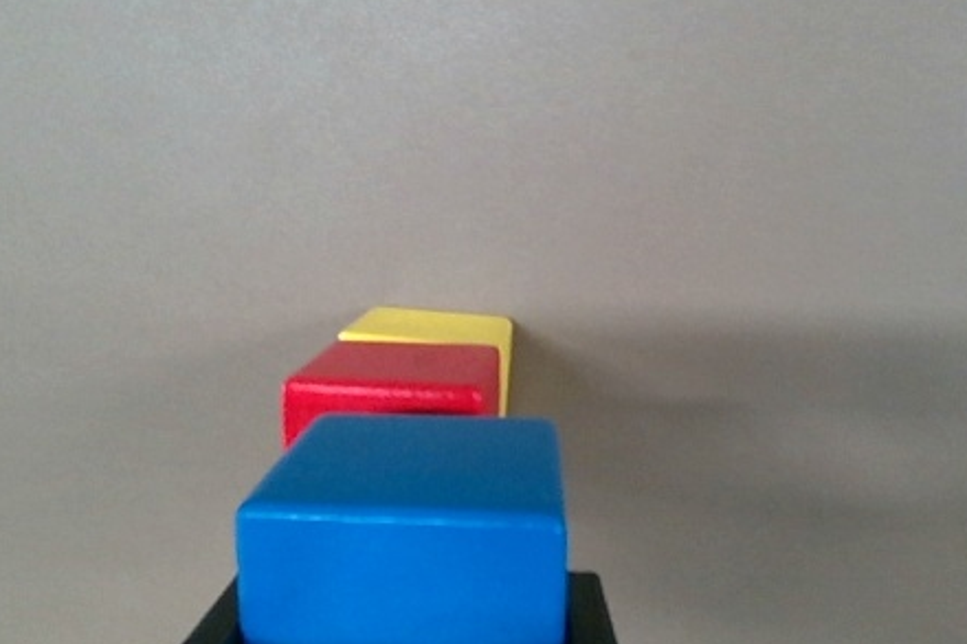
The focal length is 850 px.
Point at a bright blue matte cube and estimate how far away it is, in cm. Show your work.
Location: (401, 541)
Endpoints: (240, 608), (565, 608)
Apparent size = 565 − 240 = 325 px
Physical size ≈ 5.1 cm
Distance from the camera = focal length × physical size ÷ apparent size = 850 × 5.1 ÷ 325 = 13.3 cm
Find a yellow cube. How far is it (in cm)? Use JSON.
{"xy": [387, 322], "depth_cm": 27.0}
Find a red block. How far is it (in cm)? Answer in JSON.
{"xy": [357, 376], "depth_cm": 20.1}
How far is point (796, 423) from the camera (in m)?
0.290
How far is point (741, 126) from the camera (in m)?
0.275
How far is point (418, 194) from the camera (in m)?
0.288
